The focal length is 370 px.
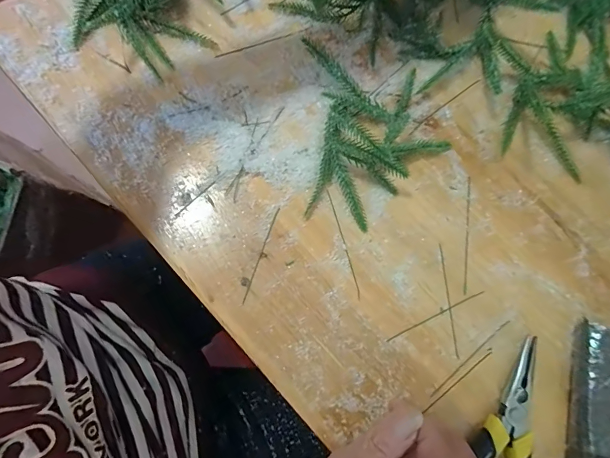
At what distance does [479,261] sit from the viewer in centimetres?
30.3

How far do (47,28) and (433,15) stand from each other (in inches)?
13.83

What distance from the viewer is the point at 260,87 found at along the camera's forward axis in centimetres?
32.7

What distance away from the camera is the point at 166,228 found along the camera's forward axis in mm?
301

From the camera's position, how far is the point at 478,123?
0.33m

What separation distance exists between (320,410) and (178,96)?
0.940 ft

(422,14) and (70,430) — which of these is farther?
(422,14)

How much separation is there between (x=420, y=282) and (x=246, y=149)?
7.16 inches

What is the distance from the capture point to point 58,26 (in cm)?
33.1

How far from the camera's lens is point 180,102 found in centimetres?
32.1

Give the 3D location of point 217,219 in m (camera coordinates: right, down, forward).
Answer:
(-0.073, -0.008, 0.304)

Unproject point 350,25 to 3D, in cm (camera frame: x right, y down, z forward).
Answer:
(4.2, -18.8, 33.9)

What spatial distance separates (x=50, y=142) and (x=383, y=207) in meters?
1.16

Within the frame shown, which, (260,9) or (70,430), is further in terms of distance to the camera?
(260,9)

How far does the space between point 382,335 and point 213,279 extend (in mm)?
142

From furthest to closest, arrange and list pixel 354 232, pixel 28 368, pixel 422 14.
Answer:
pixel 422 14, pixel 354 232, pixel 28 368

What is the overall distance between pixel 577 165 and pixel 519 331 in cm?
15.5

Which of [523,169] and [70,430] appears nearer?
[70,430]

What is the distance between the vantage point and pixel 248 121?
0.32 meters

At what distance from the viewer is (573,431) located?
0.27 meters

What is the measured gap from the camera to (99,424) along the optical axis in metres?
0.24

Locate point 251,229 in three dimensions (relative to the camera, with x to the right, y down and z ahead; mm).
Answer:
(-44, 1, 304)

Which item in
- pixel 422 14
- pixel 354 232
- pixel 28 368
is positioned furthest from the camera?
pixel 422 14
